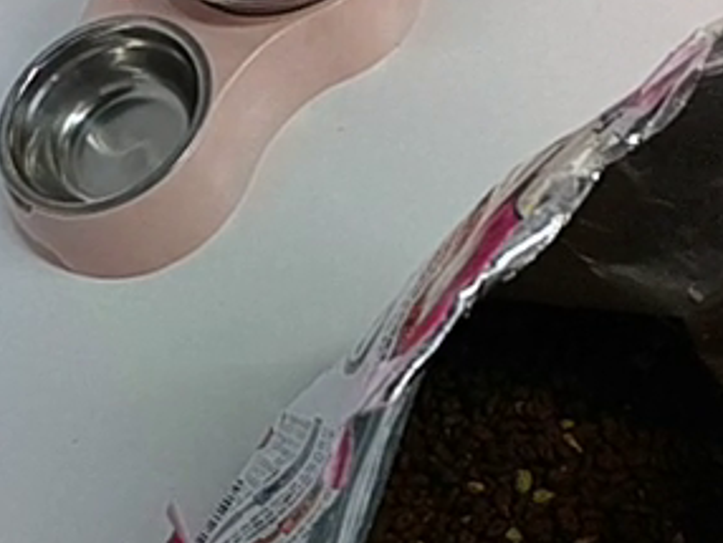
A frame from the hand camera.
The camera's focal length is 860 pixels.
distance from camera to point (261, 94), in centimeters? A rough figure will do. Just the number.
47
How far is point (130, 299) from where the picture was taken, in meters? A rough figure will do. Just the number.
0.47
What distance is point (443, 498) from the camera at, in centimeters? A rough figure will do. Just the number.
29
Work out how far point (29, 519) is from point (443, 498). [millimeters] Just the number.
253
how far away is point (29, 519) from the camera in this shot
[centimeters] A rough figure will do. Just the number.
43
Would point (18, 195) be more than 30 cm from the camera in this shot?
yes
